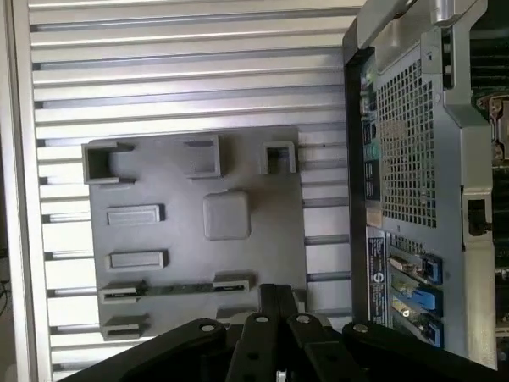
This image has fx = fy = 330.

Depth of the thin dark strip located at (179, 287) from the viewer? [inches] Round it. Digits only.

13

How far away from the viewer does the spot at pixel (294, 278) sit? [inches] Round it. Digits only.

14

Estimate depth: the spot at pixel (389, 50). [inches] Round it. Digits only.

10

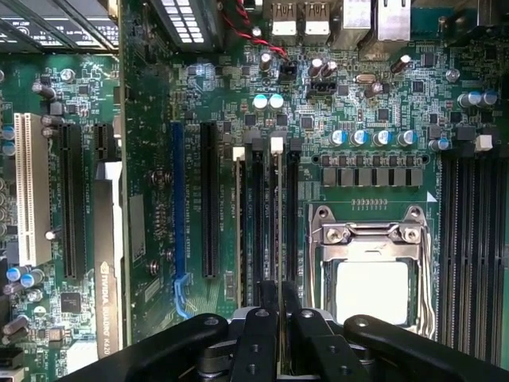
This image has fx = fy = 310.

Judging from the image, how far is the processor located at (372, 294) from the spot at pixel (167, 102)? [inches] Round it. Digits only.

6

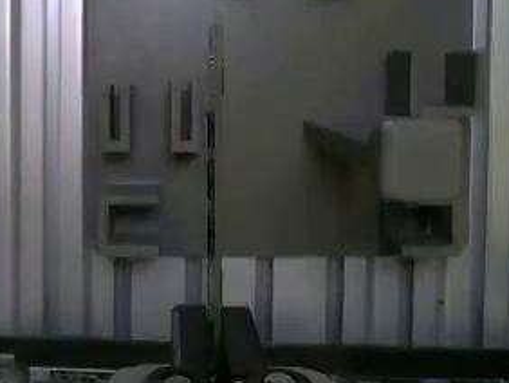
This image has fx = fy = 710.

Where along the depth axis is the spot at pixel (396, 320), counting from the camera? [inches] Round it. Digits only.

17

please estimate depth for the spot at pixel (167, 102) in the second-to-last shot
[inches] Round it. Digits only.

6

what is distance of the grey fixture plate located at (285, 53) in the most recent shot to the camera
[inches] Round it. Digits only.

15

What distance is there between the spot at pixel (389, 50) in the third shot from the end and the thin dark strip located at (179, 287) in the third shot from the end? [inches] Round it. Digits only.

11

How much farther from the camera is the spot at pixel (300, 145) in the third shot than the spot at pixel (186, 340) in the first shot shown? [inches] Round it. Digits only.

12

